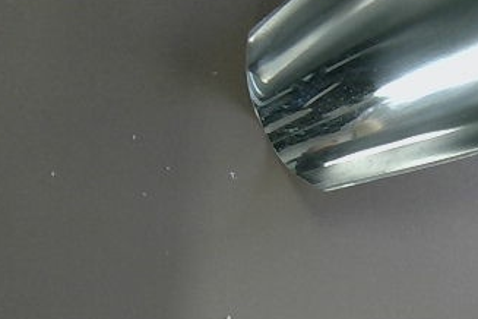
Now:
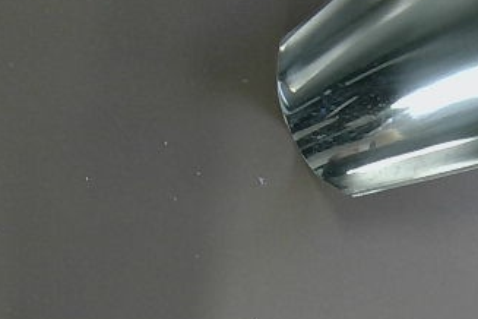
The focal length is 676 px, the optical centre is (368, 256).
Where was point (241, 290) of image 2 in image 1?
[214, 286]
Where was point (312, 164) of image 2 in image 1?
[284, 158]
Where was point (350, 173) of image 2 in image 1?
[326, 165]
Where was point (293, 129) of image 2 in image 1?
[264, 122]
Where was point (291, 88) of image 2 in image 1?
[262, 79]
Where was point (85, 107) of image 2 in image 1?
[50, 100]
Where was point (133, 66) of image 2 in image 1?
[100, 57]
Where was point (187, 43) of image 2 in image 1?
[155, 33]
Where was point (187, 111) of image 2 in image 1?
[156, 104]
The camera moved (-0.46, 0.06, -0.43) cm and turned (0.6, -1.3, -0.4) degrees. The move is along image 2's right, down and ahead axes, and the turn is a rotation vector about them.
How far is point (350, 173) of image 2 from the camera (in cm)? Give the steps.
Match in image 1: (326, 165)
Lens distortion: small
Corrected for the turn = (326, 165) rotated by (-0.6, 1.3, 0.4) degrees = (342, 172)
Disparity in x = 342 − 350 = -8 px, too small to triangulate
Depth ≈ 29.2 cm
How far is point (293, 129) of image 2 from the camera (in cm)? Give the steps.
Match in image 1: (264, 122)
Lens distortion: small
Corrected for the turn = (264, 122) rotated by (-0.6, 1.3, 0.4) degrees = (281, 129)
Disparity in x = 281 − 293 = -12 px
Pixels from centre = 281 − 368 = -87 px
Depth = (focal length × move right − pixels from centre × move ahead) ÷ disparity = (676 × (-0.46) − (-87) × (-0.43)) ÷ (-12) = (-310.96 − 37.41) ÷ (-12) = -348.37 ÷ (-12) = 29.0 cm
